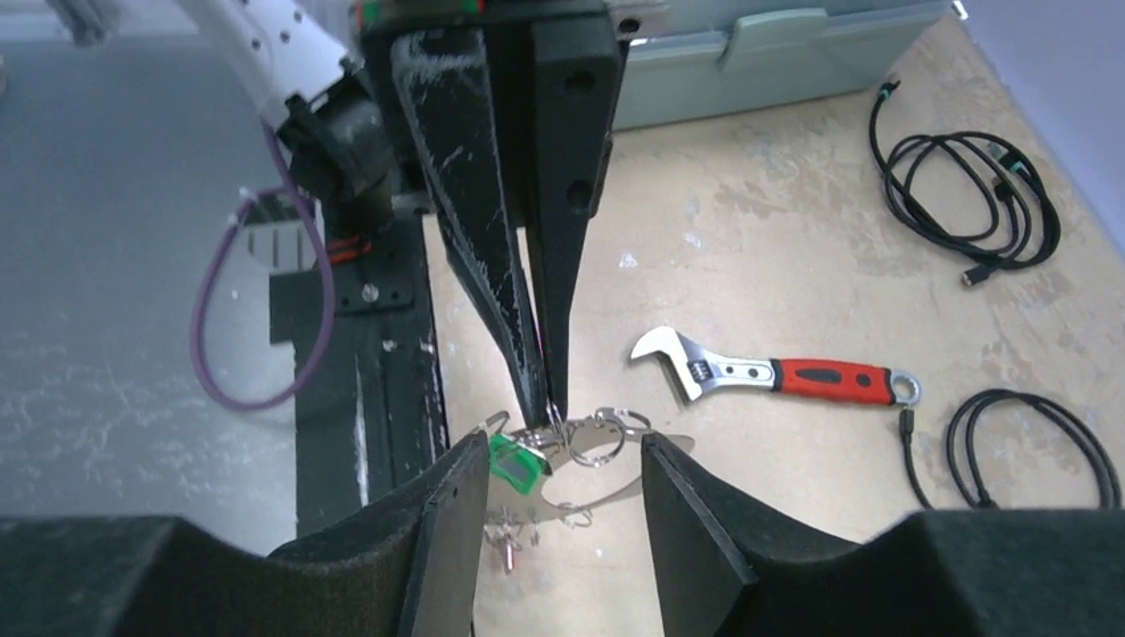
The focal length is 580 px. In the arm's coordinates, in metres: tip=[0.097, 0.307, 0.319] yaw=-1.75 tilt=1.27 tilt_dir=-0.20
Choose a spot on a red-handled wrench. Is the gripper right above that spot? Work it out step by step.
Red-handled wrench: pixel (861, 384)
Where the gripper would land: (534, 545)
Gap right in the image ≈ 0.274 m
Gap up in the image ≈ 0.130 m
Image right, in the arm's axes = (cos(yaw), sin(yaw)) = (cos(-1.75), sin(-1.75)) = (-0.178, -0.984)
Image up, in the arm's axes = (-sin(yaw), cos(yaw)) = (0.984, -0.178)
Move = gap right * image right + gap up * image up = 0.274 * (-0.178, -0.984) + 0.130 * (0.984, -0.178) = (0.079, -0.293) m
New position = tip + move = (0.097, 0.307) + (0.079, -0.293) = (0.176, 0.014) m
Distance to move = sqrt(0.079^2 + (-0.293)^2) = 0.303 m
Lined up (within 0.02 m)? 0.303 >= 0.02, so no
